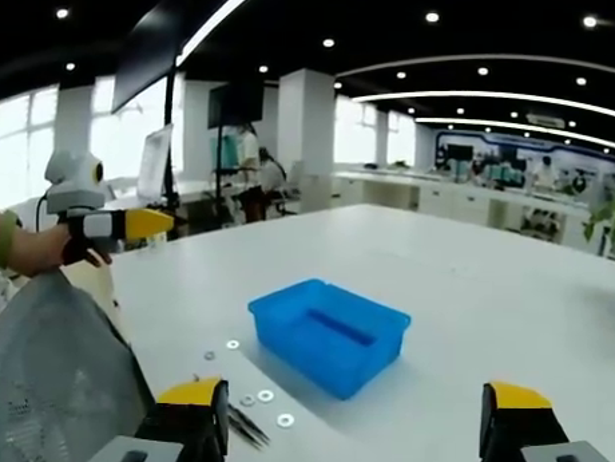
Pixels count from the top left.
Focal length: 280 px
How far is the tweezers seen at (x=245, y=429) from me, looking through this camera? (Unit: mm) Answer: It's about 209 mm away.
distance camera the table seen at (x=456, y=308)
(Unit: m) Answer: Estimated at 0.403 m.
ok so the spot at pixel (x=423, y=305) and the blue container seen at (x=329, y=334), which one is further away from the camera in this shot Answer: Farther: the spot at pixel (x=423, y=305)
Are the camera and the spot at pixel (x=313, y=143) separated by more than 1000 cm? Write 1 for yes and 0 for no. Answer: 0
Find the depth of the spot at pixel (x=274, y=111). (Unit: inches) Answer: The camera is 188.8 in from the spot at pixel (x=274, y=111).
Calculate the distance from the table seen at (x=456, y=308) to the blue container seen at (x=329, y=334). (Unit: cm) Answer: About 22.0 cm, straight-line.
